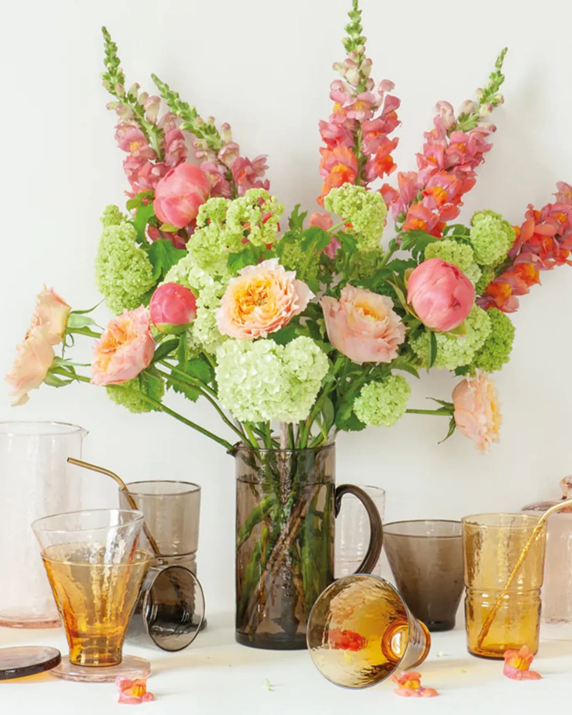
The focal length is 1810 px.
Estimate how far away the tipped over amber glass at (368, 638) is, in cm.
183.8
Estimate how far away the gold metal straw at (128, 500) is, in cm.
197.7
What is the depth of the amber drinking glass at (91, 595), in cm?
183.7
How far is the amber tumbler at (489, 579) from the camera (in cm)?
189.1
